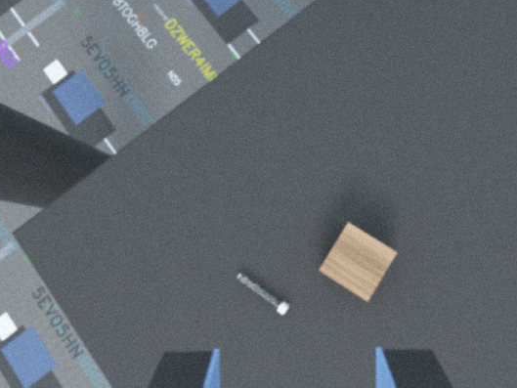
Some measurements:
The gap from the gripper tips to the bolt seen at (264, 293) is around 9.9 inches.
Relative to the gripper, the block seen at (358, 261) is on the right.
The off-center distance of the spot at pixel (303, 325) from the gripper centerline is 0.3 inches to the right.
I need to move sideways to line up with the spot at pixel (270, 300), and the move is 0.5 inches to the left.
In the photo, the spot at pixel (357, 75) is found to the right of the gripper.
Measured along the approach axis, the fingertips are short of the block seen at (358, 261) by 8.5 inches.
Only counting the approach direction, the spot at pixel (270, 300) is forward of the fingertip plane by 9.5 inches.
